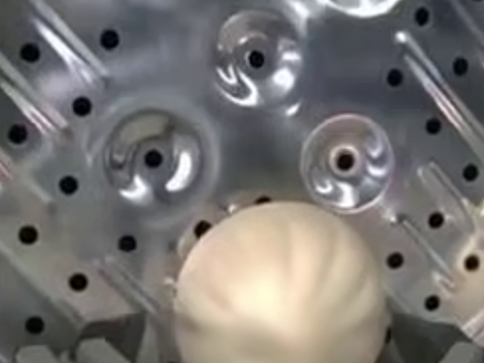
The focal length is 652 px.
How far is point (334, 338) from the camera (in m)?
0.23
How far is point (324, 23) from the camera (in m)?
0.23
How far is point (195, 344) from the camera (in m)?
0.23
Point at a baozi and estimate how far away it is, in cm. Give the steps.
Position in the image: (276, 302)
Opposite edges: (175, 295), (385, 295)
Span in the image = 385 - 175 = 210 px
True span ≈ 7.6 cm
Distance from the camera = focal length × true span / span in the image = 652 × 7.6 / 210 = 23.6 cm
